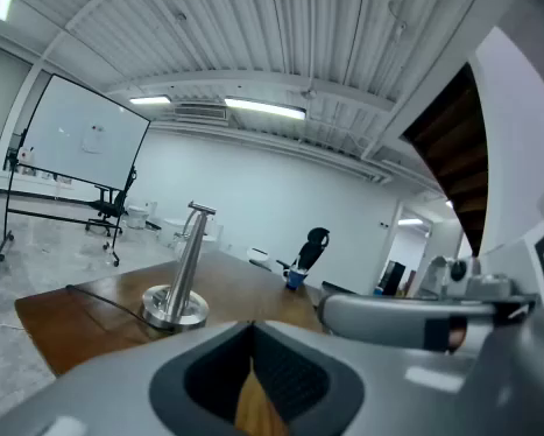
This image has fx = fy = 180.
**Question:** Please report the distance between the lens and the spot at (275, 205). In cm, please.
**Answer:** 308.3 cm

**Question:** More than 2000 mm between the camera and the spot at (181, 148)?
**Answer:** yes

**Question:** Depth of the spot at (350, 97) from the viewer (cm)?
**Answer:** 166.9 cm

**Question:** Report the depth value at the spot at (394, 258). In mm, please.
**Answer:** 3782 mm

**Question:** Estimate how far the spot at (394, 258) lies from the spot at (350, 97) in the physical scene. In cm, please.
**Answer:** 367.9 cm

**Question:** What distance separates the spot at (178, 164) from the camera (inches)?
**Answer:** 130.0 in

